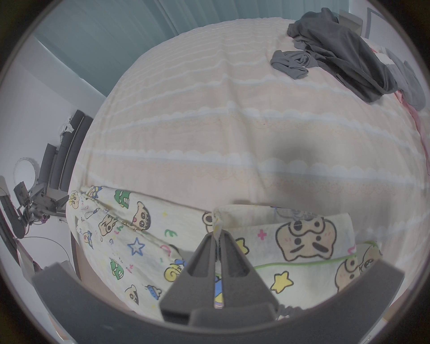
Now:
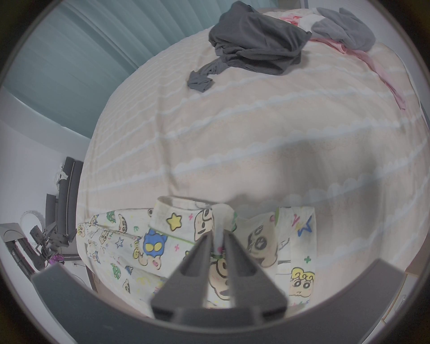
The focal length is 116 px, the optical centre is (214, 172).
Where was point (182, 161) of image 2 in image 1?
[276, 157]
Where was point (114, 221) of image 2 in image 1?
[126, 206]
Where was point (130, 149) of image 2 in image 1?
[170, 112]
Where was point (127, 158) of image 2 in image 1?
[164, 124]
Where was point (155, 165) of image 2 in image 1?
[223, 147]
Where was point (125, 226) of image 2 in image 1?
[147, 221]
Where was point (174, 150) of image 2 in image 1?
[261, 136]
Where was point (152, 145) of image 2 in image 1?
[217, 116]
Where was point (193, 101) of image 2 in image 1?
[284, 84]
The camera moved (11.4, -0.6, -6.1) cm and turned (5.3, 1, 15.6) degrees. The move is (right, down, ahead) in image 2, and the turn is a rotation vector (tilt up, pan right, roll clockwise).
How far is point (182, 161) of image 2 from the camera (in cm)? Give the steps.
Same point in image 1: (276, 157)
Lens distortion: too large to triangulate
Depth ≈ 18.5 cm
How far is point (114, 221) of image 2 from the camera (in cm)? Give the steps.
Same point in image 1: (126, 206)
Lens distortion: too large to triangulate
Depth ≈ 21.6 cm
